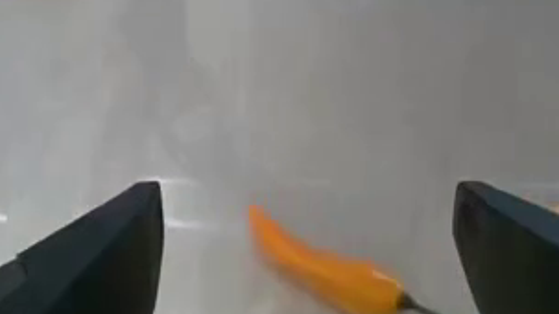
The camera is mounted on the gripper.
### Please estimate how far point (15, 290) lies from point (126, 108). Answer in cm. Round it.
17 cm

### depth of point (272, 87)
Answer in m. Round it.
0.24 m

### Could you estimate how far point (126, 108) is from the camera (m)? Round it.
0.23 m

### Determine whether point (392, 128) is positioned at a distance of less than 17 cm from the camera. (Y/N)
N

